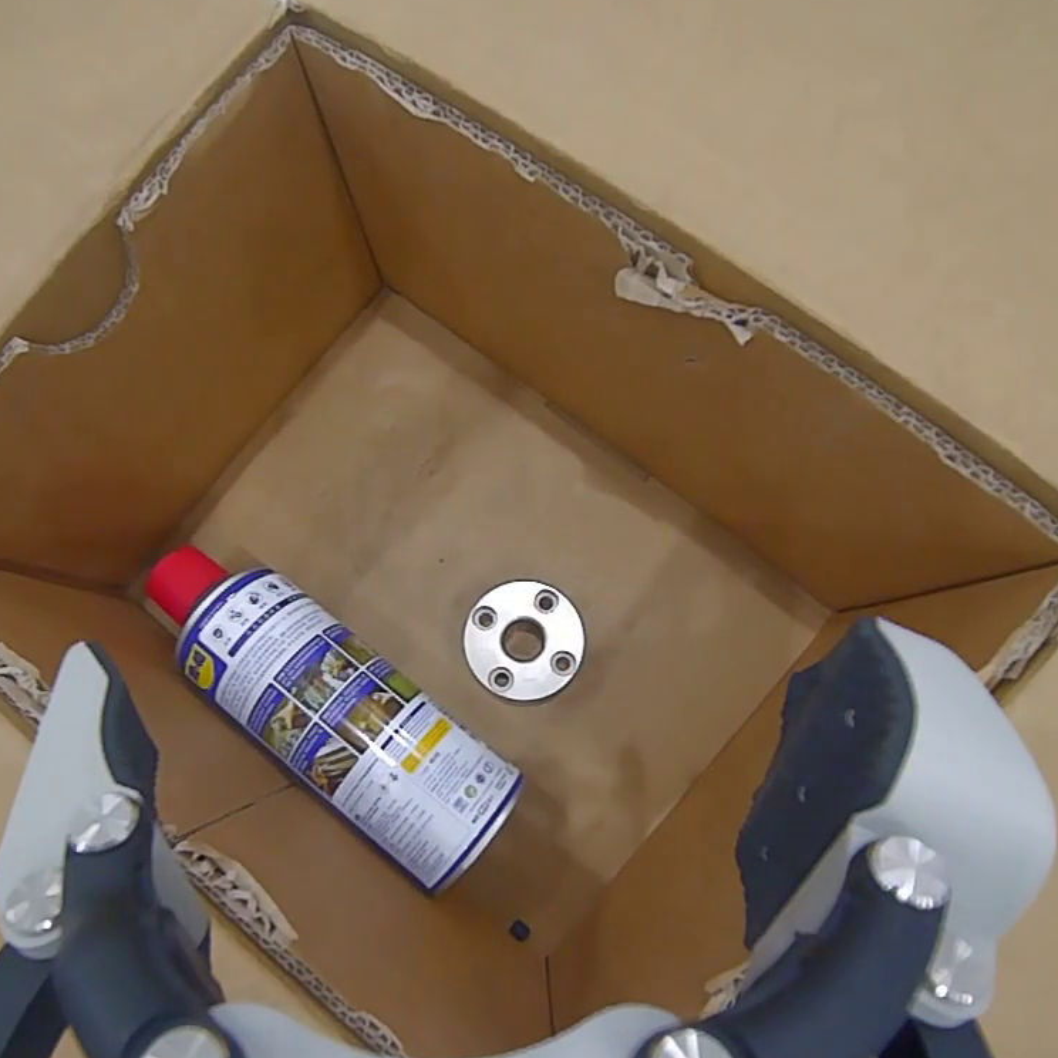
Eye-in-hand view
| camera depth of the spray can at (344, 710) | 28.0cm |
| the spray can at (344, 710) length estimate | 19.1cm |
| the spray can at (344, 710) est. width | 5.9cm |
| the open box at (578, 312) camera distance | 25.3cm |
| the metal disc at (525, 642) ↔ the open box at (578, 312) distance | 14.9cm |
